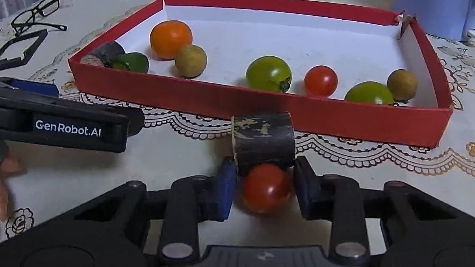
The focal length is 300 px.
Input: In a horizontally flipped, selfie-style version of this photo, is the red cherry tomato at (321,78) on the left or right?
Output: left
Input: Is the red cherry tomato at (321,78) less or more of a hazard to an arm working on the left side of the view than to one on the right?
Output: less
Input: If the only one of the dark cut cylinder at (262,137) and the red cherry tomato at (321,78) left unmoved is the one nearest the lens, is the red cherry tomato at (321,78) left unmoved?
Output: no
Input: If a depth cutoff kept only the closer of the dark cut cylinder at (262,137) and the red cherry tomato at (321,78), would the dark cut cylinder at (262,137) be cut out?
Output: no
Input: Using the usual image convention with the origin at the top-left corner, which has a smaller row index: the red cherry tomato at (321,78) or the dark cut cylinder at (262,137)?
Output: the red cherry tomato
